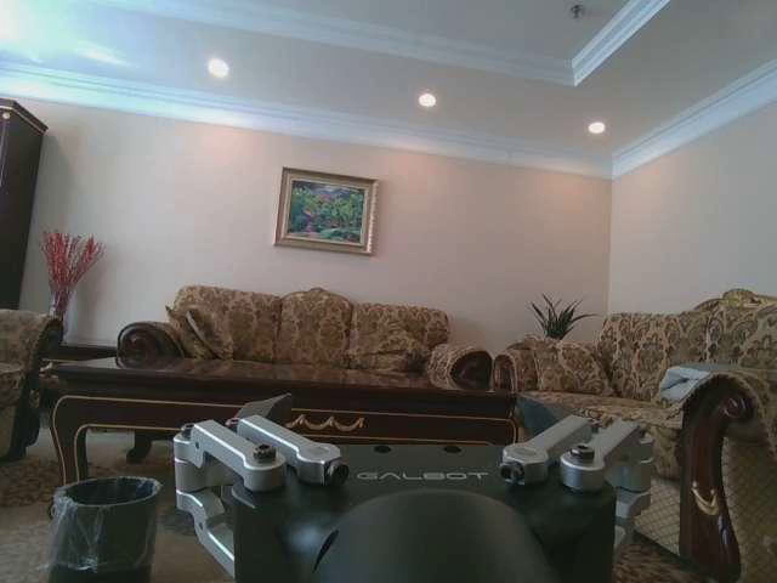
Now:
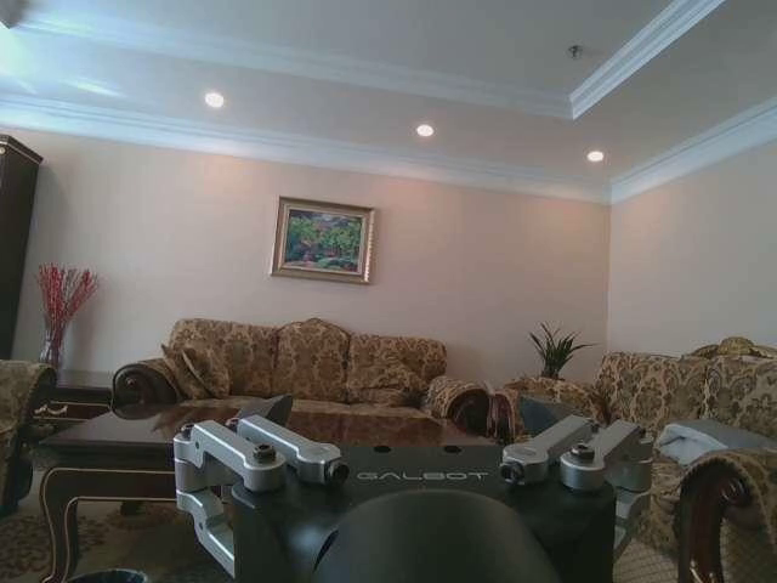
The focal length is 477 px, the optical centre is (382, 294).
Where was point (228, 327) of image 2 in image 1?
[232, 294]
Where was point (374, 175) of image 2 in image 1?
[377, 147]
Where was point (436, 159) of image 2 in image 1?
[438, 132]
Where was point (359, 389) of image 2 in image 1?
[362, 355]
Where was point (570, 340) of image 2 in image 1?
[571, 310]
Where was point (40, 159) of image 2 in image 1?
[45, 128]
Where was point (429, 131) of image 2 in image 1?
[431, 101]
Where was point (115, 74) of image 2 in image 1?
[120, 40]
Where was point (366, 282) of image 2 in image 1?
[368, 253]
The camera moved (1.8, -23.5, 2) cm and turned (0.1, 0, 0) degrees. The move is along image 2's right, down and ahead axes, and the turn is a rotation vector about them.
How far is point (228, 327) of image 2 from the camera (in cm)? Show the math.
In image 1: (232, 294)
Lens distortion: small
Corrected for the turn = (232, 294) rotated by (-0.1, 0, 0) degrees = (232, 295)
Shift in y = 295 − 327 = -32 px
Pixels from centre = 295 − 294 = 1 px
Depth = (focal length × move down − pixels from centre × move ahead) ÷ shift = (477 × (-23.5) − 1 × 2) ÷ (-32) = (-11209.5 − 2) ÷ (-32) = -11211.5 ÷ (-32) = 350.4 cm
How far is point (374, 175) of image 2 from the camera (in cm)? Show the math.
In image 1: (377, 147)
Lens distortion: small
Corrected for the turn = (377, 147) rotated by (-0.1, 0, 0) degrees = (377, 148)
Shift in y = 148 − 175 = -27 px
Pixels from centre = 148 − 294 = -146 px
Depth = (focal length × move down − pixels from centre × move ahead) ÷ shift = (477 × (-23.5) − (-146) × 2) ÷ (-27) = (-11209.5 − (-292)) ÷ (-27) = -10917.5 ÷ (-27) = 404.4 cm
